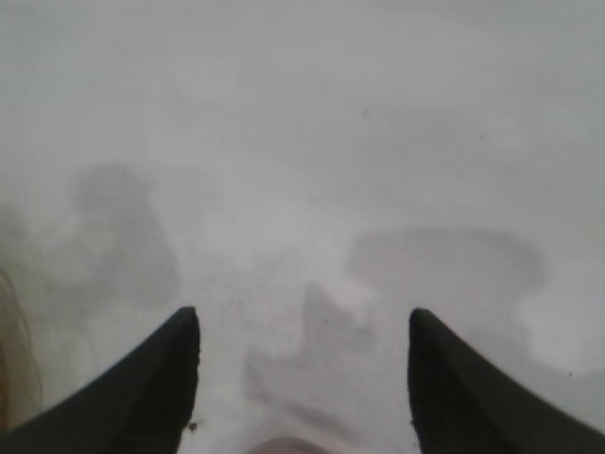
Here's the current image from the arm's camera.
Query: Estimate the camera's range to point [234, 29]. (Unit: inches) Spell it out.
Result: thirteen inches
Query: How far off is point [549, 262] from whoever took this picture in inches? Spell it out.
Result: nine inches
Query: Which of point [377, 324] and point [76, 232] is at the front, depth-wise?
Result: point [377, 324]
